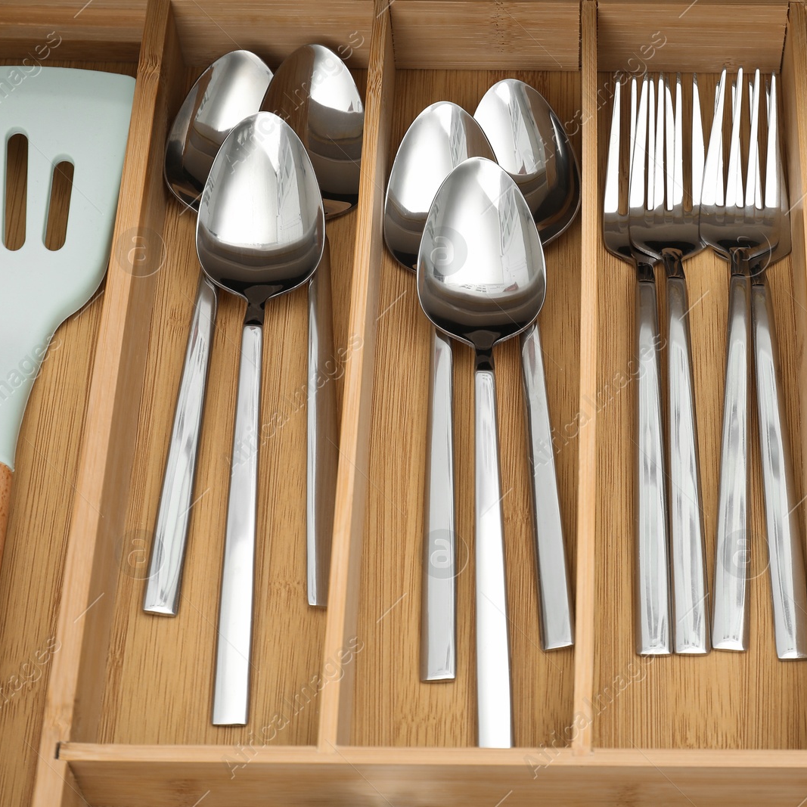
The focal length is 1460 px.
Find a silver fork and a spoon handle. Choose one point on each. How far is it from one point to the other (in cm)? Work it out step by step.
Silver fork: pixel (749, 262), depth ≈ 51.5 cm
Spoon handle: pixel (241, 546), depth ≈ 47.0 cm
Offset in the image plane ≈ 19.3 cm
Depth offset = 51.5 - 47.0 = 4.5 cm
Distance = √(offset in the image plane² + depth offset²) = √(19.3² + 4.5²) = 19.8 cm
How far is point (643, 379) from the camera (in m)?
0.492
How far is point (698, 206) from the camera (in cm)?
51.5
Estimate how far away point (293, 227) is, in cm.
50.0
